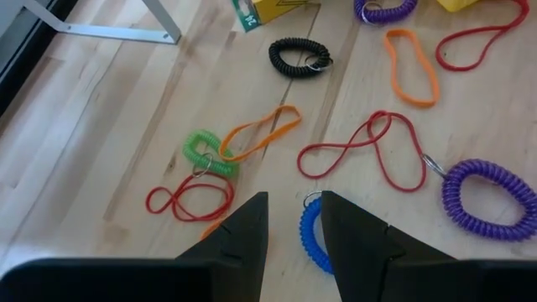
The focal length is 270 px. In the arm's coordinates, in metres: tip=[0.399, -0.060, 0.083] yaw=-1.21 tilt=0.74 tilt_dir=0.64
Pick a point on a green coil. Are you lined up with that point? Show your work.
Green coil: at (226, 169)
Going straight down, the gripper lands at: (318, 225)
Offset right in the picture ≈ -0.073 m
Offset up in the picture ≈ 0.048 m
Picture right, in the arm's axes = (cos(yaw), sin(yaw)) = (cos(-1.21), sin(-1.21)) = (0.353, -0.936)
Picture up, in the arm's axes = (-sin(yaw), cos(yaw)) = (0.936, 0.353)
Move = offset right × picture right + offset up × picture up = -0.073 × (0.353, -0.936) + 0.048 × (0.936, 0.353) = (0.019, 0.085) m
Goal = tip + move = (0.399, -0.060) + (0.019, 0.085) = (0.418, 0.025) m
Distance to move = √(0.019² + 0.085²) = 0.087 m
Lined up (within 0.02 m)? 0.087 ≥ 0.02, so no
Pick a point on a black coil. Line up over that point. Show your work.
Black coil: at (289, 43)
Going straight down, the gripper lands at: (318, 225)
Offset right in the picture ≈ -0.016 m
Offset up in the picture ≈ 0.165 m
Picture right, in the arm's axes = (cos(yaw), sin(yaw)) = (cos(-1.21), sin(-1.21)) = (0.353, -0.936)
Picture up, in the arm's axes = (-sin(yaw), cos(yaw)) = (0.936, 0.353)
Move = offset right × picture right + offset up × picture up = -0.016 × (0.353, -0.936) + 0.165 × (0.936, 0.353) = (0.149, 0.073) m
Goal = tip + move = (0.399, -0.060) + (0.149, 0.073) = (0.548, 0.013) m
Distance to move = √(0.149² + 0.073²) = 0.166 m
Already lined up (within 0.02 m)? 0.166 ≥ 0.02, so no
